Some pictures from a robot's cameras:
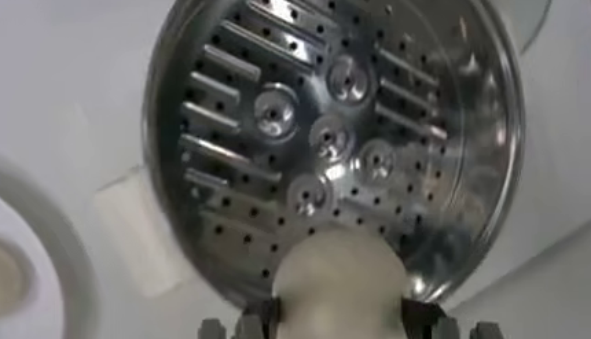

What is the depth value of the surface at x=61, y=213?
The surface at x=61, y=213 sits about 0.459 metres away.

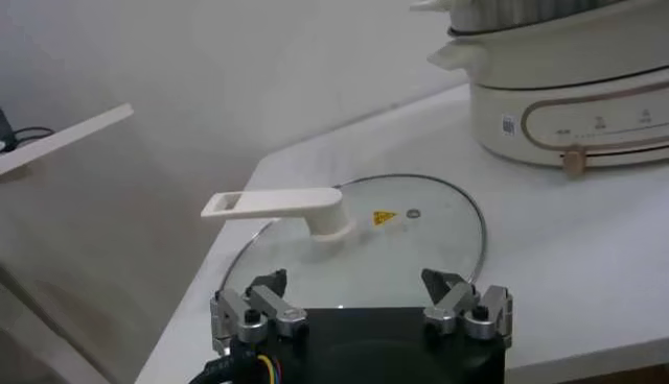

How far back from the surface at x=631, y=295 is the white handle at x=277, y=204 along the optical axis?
0.118 metres, approximately.

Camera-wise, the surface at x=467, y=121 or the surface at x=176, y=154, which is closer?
Looks like the surface at x=467, y=121.

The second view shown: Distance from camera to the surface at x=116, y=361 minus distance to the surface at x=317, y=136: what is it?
0.374 metres behind.

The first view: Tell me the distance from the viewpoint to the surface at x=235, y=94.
Around 0.359 metres.

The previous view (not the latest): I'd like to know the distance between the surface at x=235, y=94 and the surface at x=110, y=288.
Roughly 0.264 metres.

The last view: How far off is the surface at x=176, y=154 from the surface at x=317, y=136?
My estimate is 0.337 metres.

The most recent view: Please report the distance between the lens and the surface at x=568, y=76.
0.291 metres or so.

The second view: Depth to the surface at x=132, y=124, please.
The surface at x=132, y=124 sits about 0.775 metres away.

